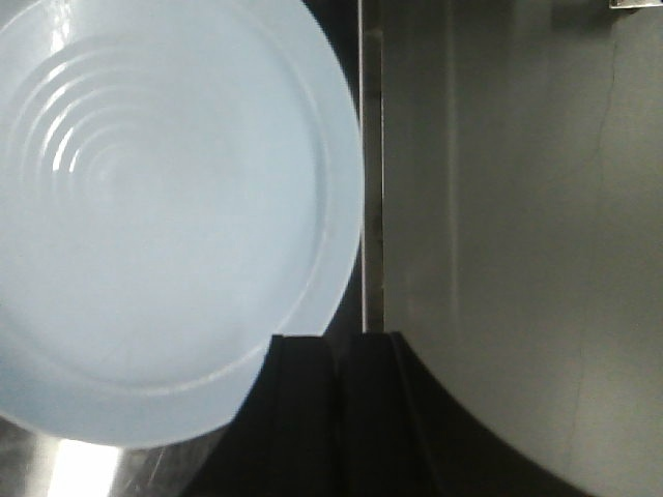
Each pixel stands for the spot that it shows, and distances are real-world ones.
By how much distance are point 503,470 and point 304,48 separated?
0.160 meters

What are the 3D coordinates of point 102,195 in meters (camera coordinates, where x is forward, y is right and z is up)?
(0.200, -0.089, 0.014)

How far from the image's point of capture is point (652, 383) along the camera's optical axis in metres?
0.910

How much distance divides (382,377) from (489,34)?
934 mm

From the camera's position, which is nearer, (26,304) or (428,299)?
(26,304)

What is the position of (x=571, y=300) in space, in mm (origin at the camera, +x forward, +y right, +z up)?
(876, 407, -120)

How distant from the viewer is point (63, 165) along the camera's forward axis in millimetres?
201

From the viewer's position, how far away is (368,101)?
0.648 ft

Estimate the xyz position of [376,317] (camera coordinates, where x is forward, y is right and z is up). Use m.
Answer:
(0.212, 0.019, -0.036)

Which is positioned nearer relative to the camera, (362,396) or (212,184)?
(362,396)

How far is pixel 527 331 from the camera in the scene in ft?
2.933

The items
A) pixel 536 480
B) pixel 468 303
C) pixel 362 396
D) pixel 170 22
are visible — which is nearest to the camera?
pixel 536 480

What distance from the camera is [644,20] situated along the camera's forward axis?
0.885 m

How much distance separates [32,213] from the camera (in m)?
0.203

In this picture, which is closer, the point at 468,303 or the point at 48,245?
the point at 48,245

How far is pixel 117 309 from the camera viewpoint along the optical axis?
0.203 metres

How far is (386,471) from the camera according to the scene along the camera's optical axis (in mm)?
71

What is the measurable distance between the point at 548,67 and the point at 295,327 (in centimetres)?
88.6

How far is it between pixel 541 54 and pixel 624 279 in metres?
0.414

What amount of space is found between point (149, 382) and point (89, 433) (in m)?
0.027

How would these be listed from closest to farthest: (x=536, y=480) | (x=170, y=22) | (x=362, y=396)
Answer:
(x=536, y=480) → (x=362, y=396) → (x=170, y=22)

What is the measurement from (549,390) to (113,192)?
88.2cm

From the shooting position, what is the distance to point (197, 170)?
0.197m
